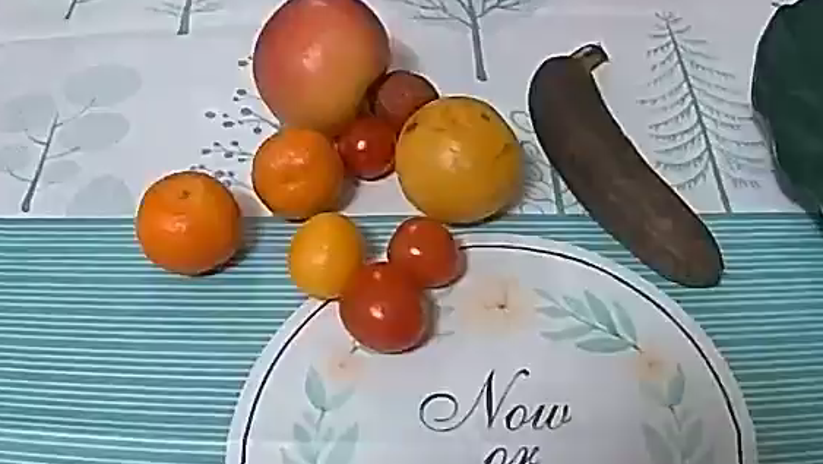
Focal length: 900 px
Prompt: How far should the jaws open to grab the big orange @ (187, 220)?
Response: 4.4 cm.

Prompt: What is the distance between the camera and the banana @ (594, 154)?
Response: 38.6 cm.

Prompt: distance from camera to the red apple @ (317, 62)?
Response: 39.7 cm.

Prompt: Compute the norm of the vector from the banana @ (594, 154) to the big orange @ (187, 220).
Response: 17.7 cm.

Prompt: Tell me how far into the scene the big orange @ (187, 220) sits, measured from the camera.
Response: 37.0 cm.

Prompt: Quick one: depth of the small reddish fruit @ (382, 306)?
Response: 34.8 cm.

